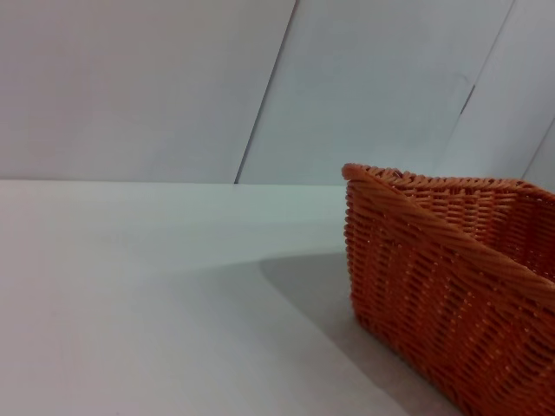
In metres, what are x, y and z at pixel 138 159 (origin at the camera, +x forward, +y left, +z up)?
(0.423, 0.106, 0.040)

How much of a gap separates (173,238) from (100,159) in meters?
0.089

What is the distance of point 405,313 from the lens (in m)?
0.307

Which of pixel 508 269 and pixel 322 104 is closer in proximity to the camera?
pixel 508 269

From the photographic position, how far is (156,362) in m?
0.259

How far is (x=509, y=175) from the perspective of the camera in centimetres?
85.6

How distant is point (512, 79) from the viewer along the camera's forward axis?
70.3 cm

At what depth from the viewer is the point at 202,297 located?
0.321 meters

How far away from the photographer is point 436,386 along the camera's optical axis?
0.308 meters

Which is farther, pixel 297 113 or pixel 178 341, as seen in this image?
pixel 297 113

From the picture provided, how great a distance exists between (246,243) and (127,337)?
154 mm

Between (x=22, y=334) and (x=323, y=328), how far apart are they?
6.84 inches

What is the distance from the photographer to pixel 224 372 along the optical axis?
0.268 meters

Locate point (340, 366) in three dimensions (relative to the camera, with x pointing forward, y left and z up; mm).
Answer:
(306, -39, -90)

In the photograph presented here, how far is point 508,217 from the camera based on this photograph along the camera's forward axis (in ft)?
1.498

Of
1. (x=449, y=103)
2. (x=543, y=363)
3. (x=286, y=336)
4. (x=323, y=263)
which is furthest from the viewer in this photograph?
(x=449, y=103)

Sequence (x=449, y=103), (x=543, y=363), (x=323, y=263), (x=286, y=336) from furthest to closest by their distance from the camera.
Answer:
1. (x=449, y=103)
2. (x=323, y=263)
3. (x=286, y=336)
4. (x=543, y=363)

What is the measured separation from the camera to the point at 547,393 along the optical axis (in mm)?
246

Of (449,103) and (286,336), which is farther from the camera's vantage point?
(449,103)

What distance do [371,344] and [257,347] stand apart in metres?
0.083

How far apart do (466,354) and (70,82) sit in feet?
0.980

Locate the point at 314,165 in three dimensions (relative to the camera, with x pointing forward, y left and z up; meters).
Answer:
(0.556, -0.045, 0.048)

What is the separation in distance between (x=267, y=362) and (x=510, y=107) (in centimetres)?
61.0
